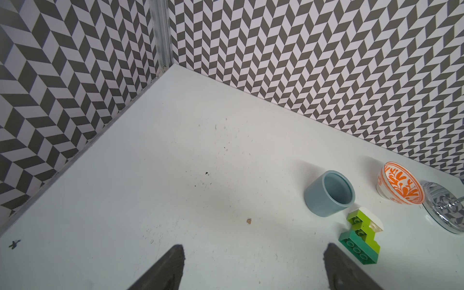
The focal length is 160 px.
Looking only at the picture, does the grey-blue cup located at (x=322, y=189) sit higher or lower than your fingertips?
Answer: higher
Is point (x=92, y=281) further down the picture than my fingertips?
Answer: yes
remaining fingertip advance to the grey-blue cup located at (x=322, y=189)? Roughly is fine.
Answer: 20 centimetres
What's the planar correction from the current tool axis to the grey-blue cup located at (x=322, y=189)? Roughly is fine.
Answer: 15 centimetres to the right / 11 centimetres down
